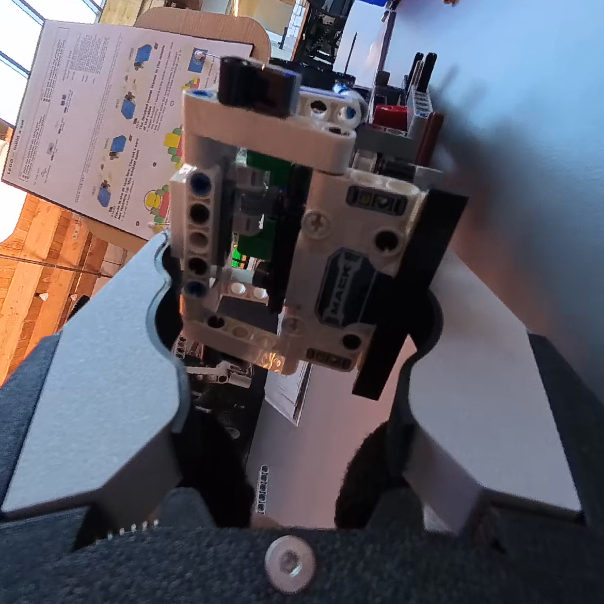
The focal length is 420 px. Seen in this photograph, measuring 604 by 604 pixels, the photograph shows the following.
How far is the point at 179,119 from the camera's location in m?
0.55

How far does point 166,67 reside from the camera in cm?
55.5

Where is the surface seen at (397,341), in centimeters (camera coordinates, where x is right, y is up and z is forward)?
(2.4, -0.9, 10.7)

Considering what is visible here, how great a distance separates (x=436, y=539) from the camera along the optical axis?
0.06m

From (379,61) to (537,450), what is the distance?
1.284ft

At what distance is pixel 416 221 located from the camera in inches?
3.63

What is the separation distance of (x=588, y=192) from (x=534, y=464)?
7.5 centimetres

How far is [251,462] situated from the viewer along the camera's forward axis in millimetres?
460

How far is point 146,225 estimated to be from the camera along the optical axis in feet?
1.89

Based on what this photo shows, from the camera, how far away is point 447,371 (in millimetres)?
83

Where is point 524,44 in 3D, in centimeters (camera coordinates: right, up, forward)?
(8.3, 9.7, 15.0)

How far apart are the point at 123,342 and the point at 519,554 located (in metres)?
0.08

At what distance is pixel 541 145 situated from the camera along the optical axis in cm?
12.8

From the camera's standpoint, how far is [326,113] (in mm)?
93

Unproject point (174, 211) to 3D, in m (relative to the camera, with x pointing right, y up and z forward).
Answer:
(-0.033, 0.024, 0.106)

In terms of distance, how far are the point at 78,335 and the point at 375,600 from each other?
7.4 centimetres
